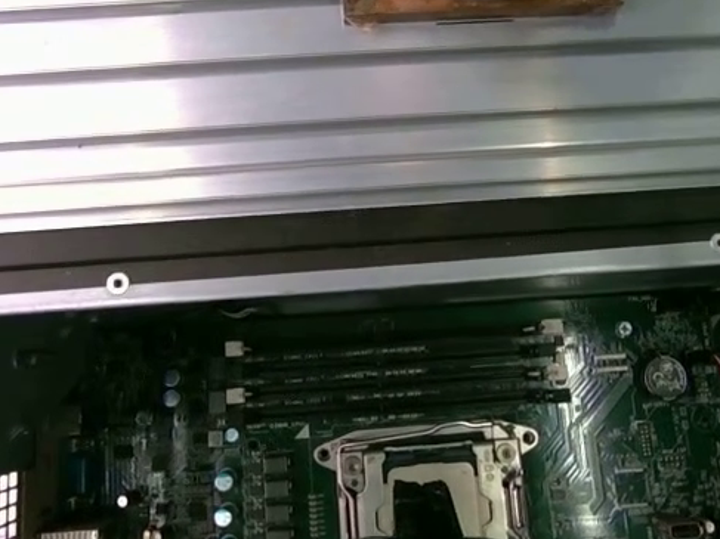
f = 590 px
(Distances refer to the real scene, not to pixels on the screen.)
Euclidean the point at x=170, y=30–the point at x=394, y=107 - 13.6 cm
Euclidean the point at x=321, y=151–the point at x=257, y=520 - 18.8 cm
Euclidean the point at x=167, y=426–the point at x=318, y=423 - 6.9 cm
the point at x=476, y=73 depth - 32.7 cm
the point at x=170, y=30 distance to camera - 33.4 cm
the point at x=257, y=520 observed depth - 26.2 cm
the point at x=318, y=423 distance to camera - 27.0 cm
